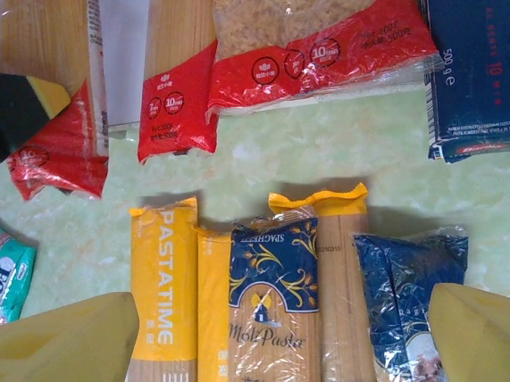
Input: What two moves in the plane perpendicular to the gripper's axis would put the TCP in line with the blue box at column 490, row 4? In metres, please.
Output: Right: 0.122 metres and up: 0.075 metres.
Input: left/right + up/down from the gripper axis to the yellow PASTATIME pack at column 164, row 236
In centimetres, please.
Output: Left: 11.7 centimetres and down: 14.3 centimetres.
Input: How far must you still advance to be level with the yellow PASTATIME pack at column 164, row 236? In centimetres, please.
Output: About 22.7 centimetres.
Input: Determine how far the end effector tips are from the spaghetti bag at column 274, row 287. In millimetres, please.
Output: About 191 millimetres.
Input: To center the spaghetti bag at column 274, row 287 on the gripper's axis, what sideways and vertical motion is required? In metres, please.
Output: Left: 0.003 metres and down: 0.129 metres.
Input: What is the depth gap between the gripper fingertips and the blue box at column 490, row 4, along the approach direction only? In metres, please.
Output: About 0.151 metres.
